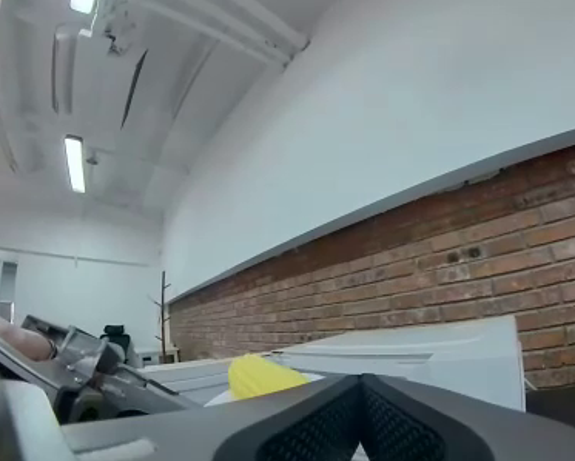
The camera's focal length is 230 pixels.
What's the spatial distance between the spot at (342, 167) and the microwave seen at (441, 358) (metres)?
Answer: Taking depth into account, the spot at (342, 167) and the microwave seen at (441, 358) are 0.812 meters apart.
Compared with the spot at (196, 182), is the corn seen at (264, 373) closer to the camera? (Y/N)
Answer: Y
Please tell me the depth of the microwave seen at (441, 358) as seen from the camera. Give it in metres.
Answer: Judging by eye, the microwave seen at (441, 358) is 0.183 meters from the camera.
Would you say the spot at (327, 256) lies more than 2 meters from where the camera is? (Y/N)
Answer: N
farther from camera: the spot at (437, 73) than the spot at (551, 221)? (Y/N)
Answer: Y
